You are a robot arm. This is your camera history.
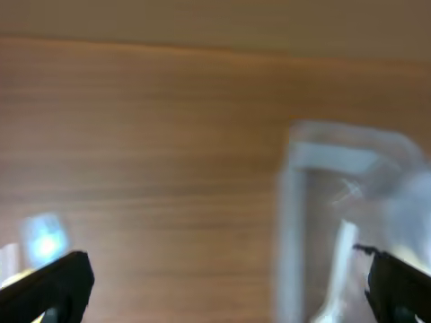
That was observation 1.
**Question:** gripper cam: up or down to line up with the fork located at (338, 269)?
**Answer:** down

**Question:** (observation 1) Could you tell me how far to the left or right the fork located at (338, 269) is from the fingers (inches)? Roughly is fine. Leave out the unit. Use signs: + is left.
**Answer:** -5

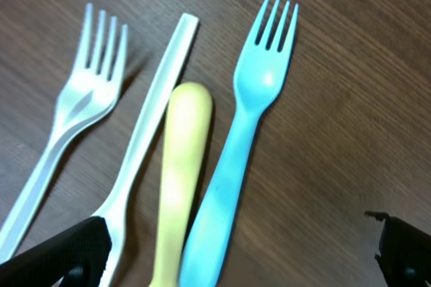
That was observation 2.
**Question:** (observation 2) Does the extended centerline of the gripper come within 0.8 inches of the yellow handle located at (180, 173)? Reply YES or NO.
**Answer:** NO.

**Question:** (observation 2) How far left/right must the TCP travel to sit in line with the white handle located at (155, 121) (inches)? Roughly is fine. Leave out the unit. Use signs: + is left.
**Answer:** 2

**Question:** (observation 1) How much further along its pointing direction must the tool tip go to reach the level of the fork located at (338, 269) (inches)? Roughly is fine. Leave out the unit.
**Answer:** 7

